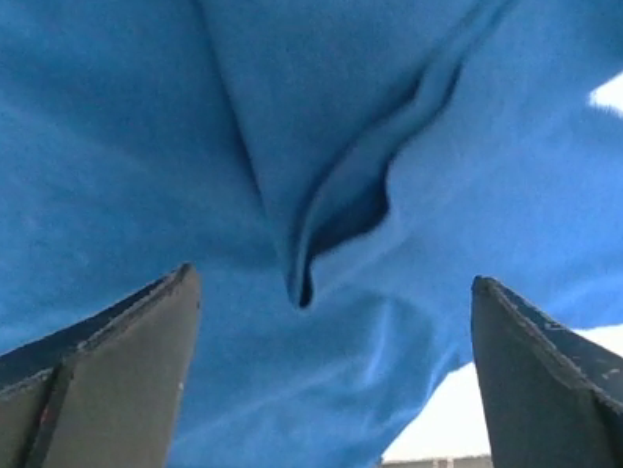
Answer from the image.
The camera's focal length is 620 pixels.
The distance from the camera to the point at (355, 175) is 20 cm.
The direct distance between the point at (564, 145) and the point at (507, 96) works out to 4 cm.
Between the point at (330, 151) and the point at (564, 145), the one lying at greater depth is the point at (564, 145).
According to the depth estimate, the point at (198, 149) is 18 cm from the camera.
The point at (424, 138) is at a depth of 20 cm.
